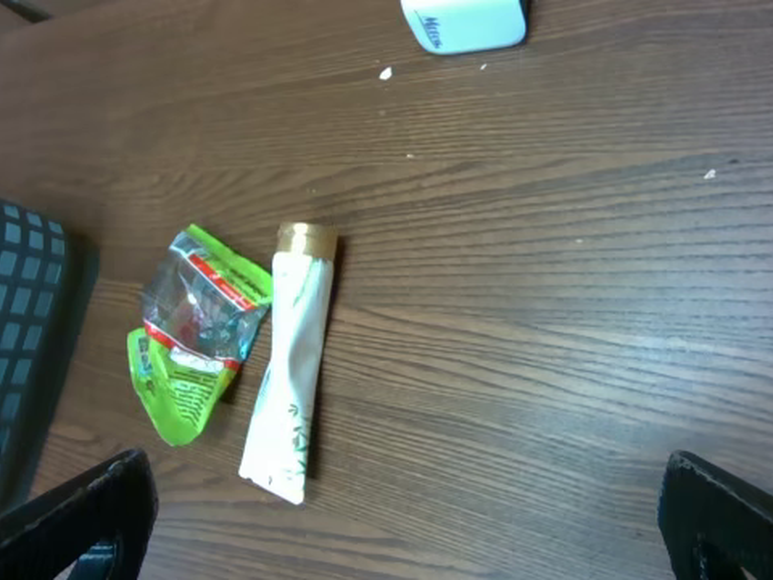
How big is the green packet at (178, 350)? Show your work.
Real size ≈ 15.5 cm
Edges: (144, 407), (237, 254)
Size in the image = sqrt((237 - 144)^2 + (407 - 254)^2) = 179 px
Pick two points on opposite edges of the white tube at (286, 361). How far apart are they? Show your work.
Real size ≈ 20.8 cm
Edges: (270, 490), (305, 225)
Size in the image = sqrt((305 - 270)^2 + (490 - 225)^2) = 267 px
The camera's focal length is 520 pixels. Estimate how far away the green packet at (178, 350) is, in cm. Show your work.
Distance from the camera = focal length * real size / size in the image = 520 * 15.5 / 179 = 45.0 cm
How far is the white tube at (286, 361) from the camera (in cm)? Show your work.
Distance from the camera = focal length * real size / size in the image = 520 * 20.8 / 267 = 40.5 cm
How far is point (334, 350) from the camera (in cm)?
42.7
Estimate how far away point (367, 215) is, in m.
0.437
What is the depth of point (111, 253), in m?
0.590
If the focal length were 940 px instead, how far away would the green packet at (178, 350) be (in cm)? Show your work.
Distance from the camera = focal length * real size / size in the image = 940 * 15.5 / 179 = 81.4 cm
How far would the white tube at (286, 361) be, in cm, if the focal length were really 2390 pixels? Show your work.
Distance from the camera = focal length * real size / size in the image = 2390 * 20.8 / 267 = 186.2 cm
